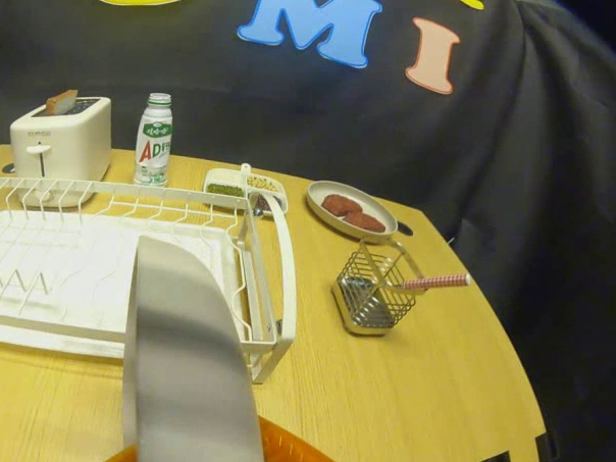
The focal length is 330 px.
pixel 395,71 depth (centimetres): 83.8
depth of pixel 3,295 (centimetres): 23.0
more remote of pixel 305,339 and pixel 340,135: pixel 340,135
